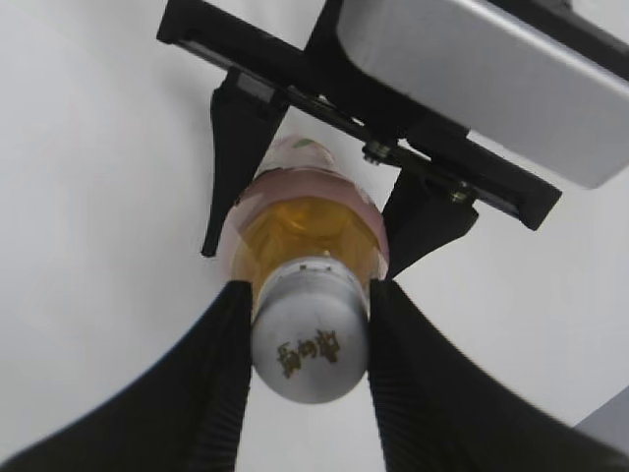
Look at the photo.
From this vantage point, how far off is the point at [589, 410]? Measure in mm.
522

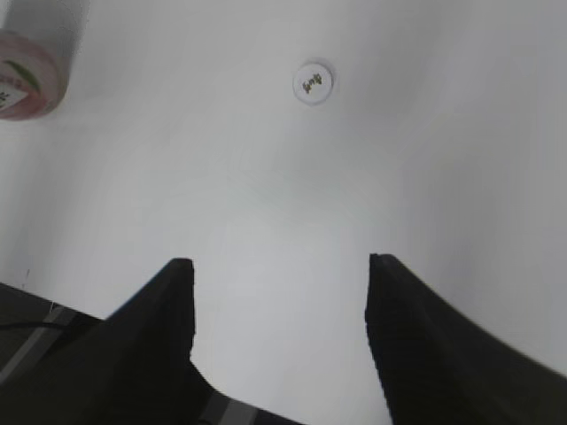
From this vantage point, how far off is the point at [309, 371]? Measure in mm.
340

